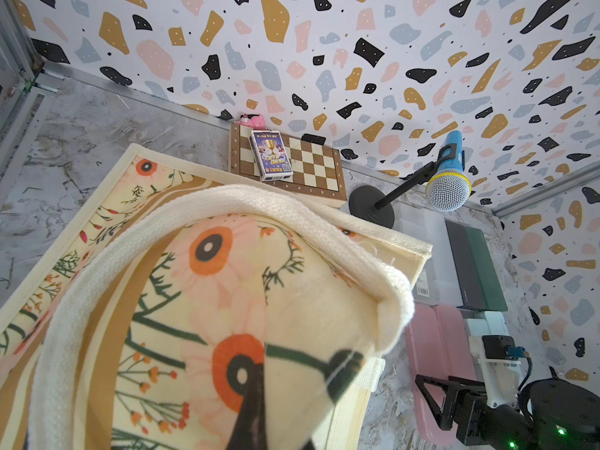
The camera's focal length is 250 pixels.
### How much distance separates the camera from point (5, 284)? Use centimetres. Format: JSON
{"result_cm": 26.0}

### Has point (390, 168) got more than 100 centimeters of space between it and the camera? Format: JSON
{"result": false}

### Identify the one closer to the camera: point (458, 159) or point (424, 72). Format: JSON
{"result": "point (458, 159)"}

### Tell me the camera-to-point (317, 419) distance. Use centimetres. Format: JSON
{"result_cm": 7.0}

